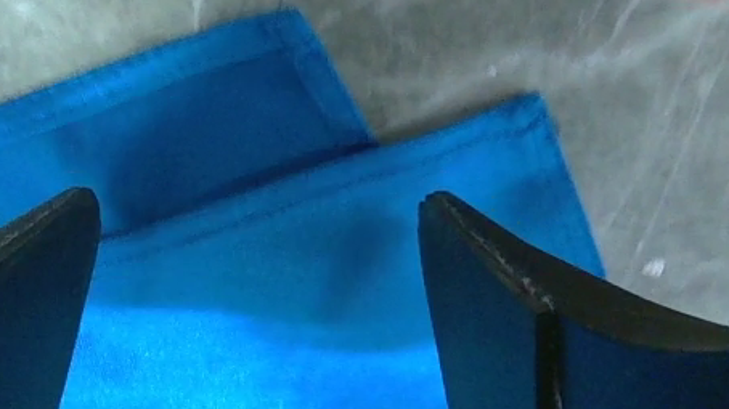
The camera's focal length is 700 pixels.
- sideways move to the blue napkin @ <219, 113> (m): 0.010 left
- the blue napkin @ <219, 113> distance along gripper axis (m): 0.025
